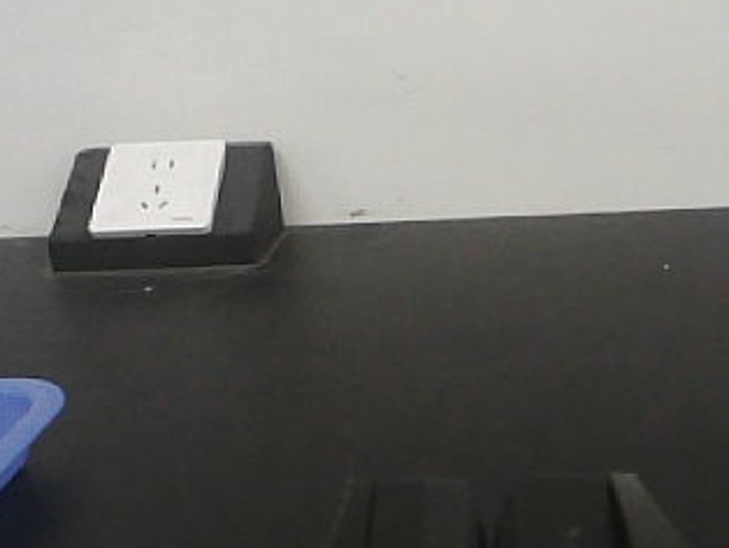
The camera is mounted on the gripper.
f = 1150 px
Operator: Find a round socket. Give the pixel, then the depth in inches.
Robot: round socket not found
